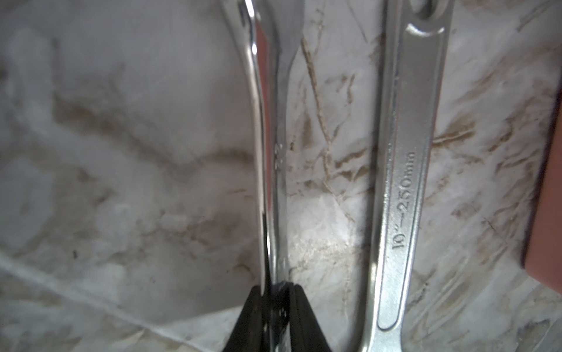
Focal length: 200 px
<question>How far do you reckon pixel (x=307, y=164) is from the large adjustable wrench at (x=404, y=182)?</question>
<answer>around 4.5 cm</answer>
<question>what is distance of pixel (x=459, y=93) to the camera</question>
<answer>around 9.5 cm</answer>
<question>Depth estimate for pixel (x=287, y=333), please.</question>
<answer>around 8.6 cm</answer>
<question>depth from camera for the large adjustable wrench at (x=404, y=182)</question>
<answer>around 9.0 cm</answer>
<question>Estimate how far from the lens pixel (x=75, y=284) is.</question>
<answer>around 7.8 cm</answer>
